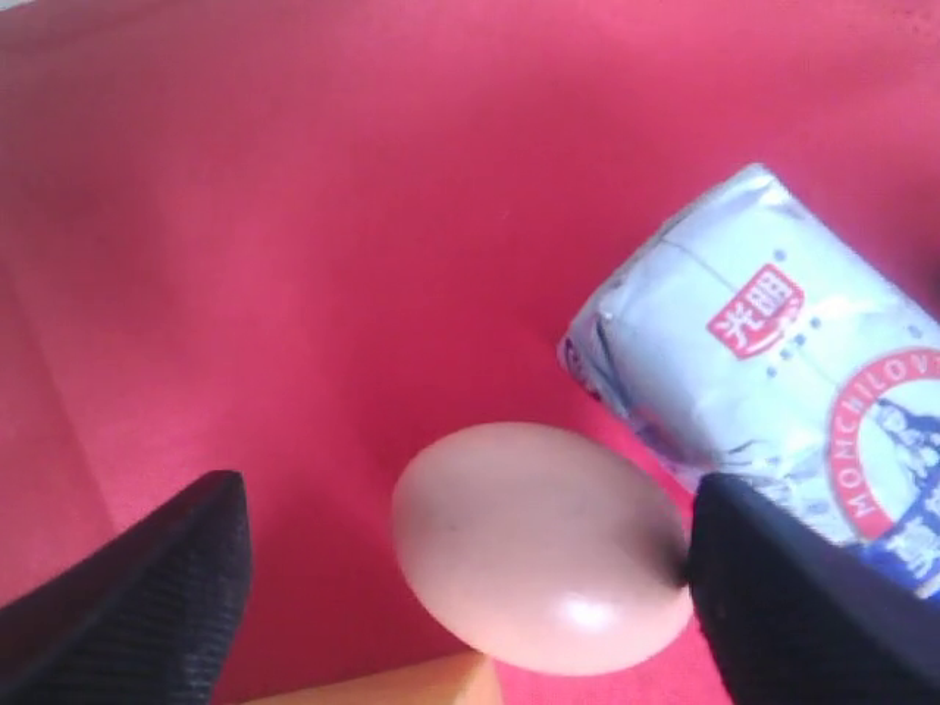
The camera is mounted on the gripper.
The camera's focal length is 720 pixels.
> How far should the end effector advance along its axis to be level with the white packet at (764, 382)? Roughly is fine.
0.01 m
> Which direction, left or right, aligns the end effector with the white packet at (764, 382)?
Right
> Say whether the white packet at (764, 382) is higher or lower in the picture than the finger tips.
Higher
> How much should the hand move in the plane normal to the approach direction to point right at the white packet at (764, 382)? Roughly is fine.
Right by 0.05 m, up by 0.02 m
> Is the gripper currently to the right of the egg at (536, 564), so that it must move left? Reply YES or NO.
NO
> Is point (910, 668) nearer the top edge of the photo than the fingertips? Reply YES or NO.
NO
